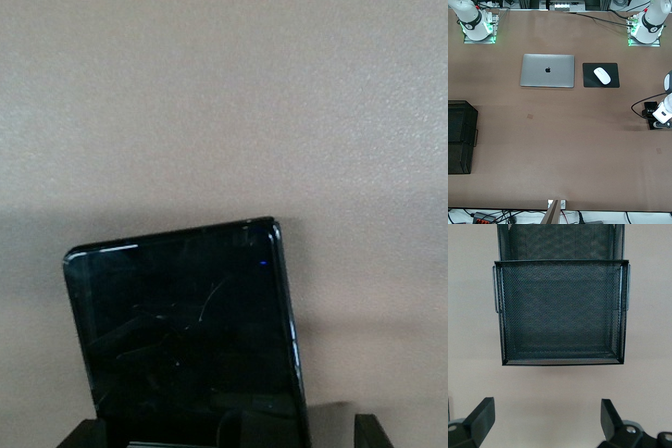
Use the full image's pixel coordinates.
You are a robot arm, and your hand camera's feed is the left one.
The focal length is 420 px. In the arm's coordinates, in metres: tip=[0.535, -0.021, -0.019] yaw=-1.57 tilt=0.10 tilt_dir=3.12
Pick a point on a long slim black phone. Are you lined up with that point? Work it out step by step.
Long slim black phone: at (180, 337)
Spot straight below the gripper: (232, 424)
Gap right in the picture ≈ -0.014 m
Gap up in the picture ≈ 0.044 m
Picture right, in the arm's axes = (cos(yaw), sin(yaw)) = (cos(-1.57), sin(-1.57)) = (0.001, -1.000)
Picture up, in the arm's axes = (-sin(yaw), cos(yaw)) = (1.000, 0.001)
Move = gap right × picture right + gap up × picture up = -0.014 × (0.001, -1.000) + 0.044 × (1.000, 0.001) = (0.044, 0.014) m
New position = tip + move = (0.535, -0.021) + (0.044, 0.014) = (0.579, -0.007) m
Length of the move = √(0.044² + 0.014²) = 0.046 m
Lined up (within 0.02 m)? 0.046 ≥ 0.02, so no
